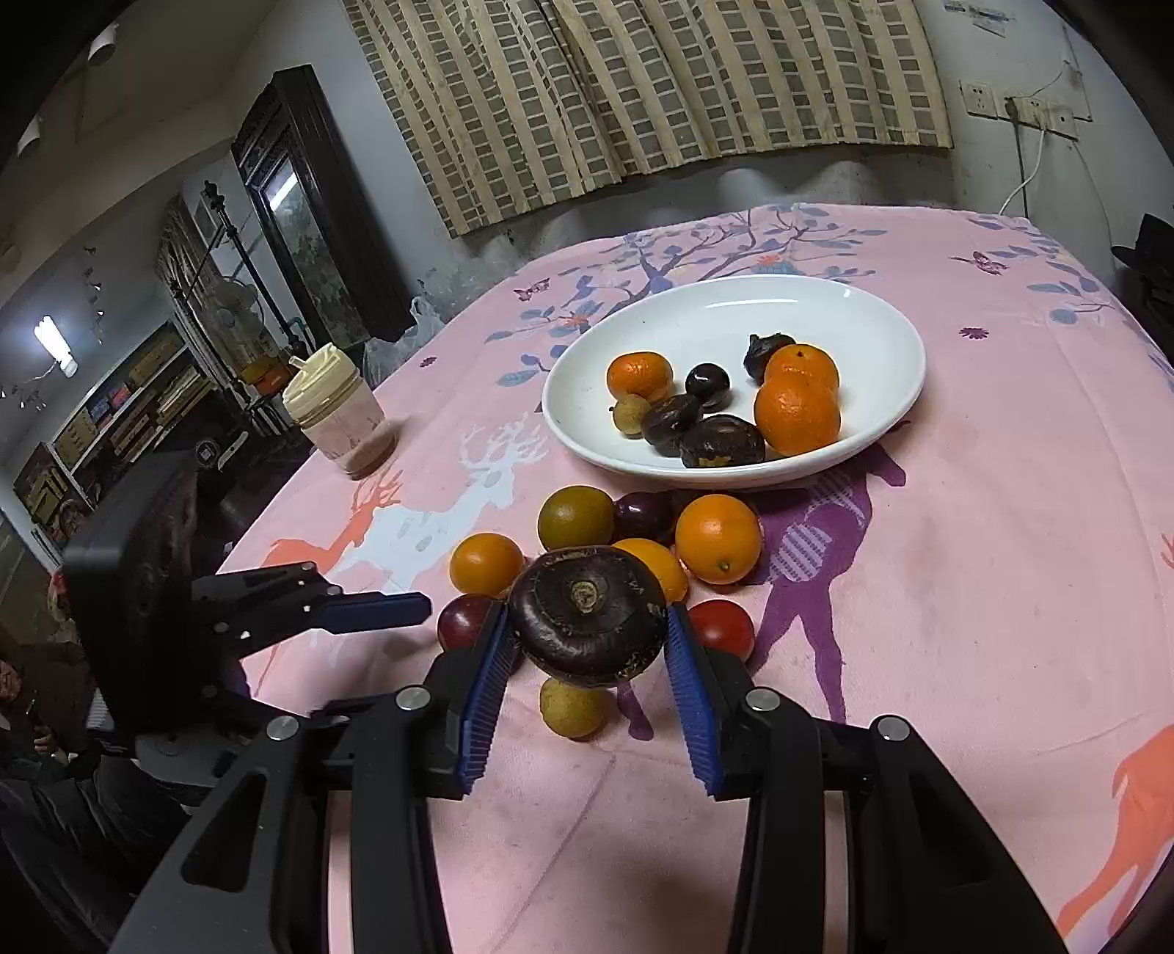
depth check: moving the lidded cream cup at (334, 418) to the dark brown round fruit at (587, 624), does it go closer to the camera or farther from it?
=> closer
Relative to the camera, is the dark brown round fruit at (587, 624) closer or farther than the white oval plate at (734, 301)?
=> closer
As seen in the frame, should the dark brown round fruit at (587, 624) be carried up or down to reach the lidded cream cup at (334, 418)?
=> up
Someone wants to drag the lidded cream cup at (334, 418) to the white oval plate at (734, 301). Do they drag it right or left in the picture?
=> right
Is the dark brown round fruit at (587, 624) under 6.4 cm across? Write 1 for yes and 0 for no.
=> 1
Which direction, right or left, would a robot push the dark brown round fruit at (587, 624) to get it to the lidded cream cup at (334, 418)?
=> left
